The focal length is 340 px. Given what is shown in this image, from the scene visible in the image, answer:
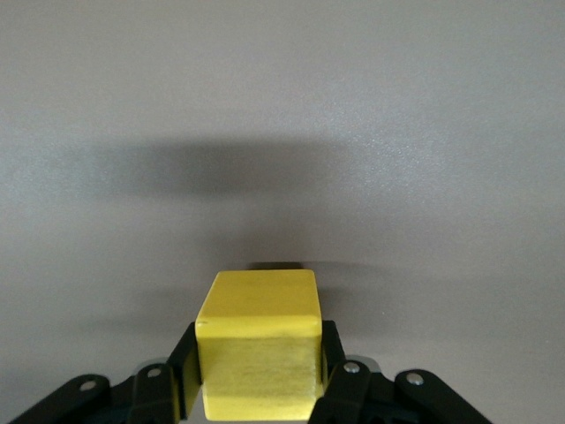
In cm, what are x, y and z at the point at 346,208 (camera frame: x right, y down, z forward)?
(3.1, -0.2, 17.3)

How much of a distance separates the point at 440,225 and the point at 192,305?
136 mm

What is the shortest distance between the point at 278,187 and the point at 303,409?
0.326 ft

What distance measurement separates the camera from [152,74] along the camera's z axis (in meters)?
0.168

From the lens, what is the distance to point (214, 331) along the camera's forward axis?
0.130 metres

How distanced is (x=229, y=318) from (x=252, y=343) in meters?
0.013

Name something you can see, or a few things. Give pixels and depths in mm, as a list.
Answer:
- block (259, 354): 132 mm

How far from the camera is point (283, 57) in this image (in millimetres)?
165

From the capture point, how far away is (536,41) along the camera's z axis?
0.159 m

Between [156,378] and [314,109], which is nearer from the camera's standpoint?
[156,378]

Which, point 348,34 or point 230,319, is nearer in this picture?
point 230,319

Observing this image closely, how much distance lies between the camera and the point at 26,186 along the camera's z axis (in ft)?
0.584

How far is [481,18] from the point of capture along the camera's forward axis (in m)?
0.158

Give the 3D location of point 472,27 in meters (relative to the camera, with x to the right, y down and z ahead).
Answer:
(0.088, -0.087, 0.159)

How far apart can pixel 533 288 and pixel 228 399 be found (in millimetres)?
160

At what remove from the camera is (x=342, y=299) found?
0.594 ft

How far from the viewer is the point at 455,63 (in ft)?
0.531

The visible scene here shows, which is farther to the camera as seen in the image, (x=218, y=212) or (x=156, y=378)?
(x=218, y=212)
